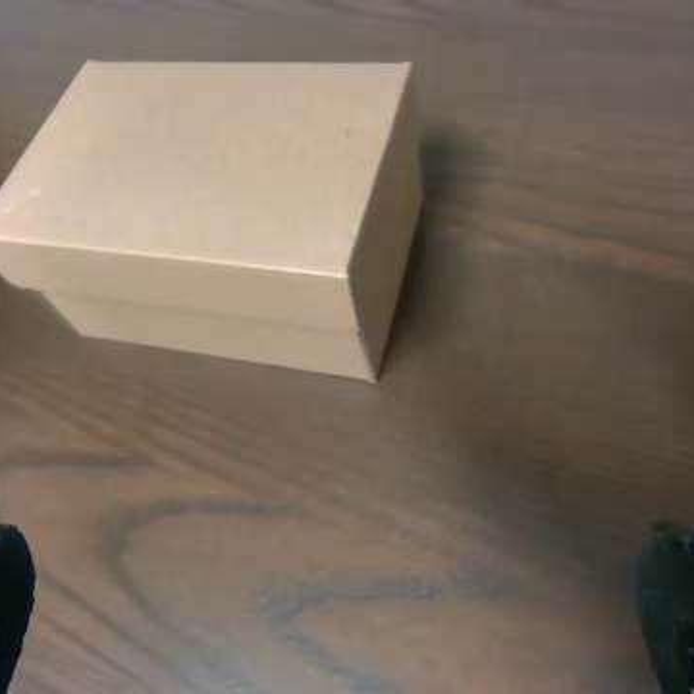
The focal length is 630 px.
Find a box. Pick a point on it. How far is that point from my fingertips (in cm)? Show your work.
Where the fingertips would meet: pixel (326, 574), depth ≈ 9.5 cm
Box: pixel (203, 213), depth ≈ 28.1 cm
Ahead = object depth − fingertip depth = 28.1 − 9.5 = 18.6 cm
Right of the fingertips ≈ -5.6 cm
Down from the fingertips ≈ -9.4 cm
Distance = √(ahead² + right² + down²) = √(18.6² + (-5.6)² + (-9.4)²) = 21.6 cm
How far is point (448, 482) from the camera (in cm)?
30.1
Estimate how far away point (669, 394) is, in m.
0.302
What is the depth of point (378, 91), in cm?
30.2
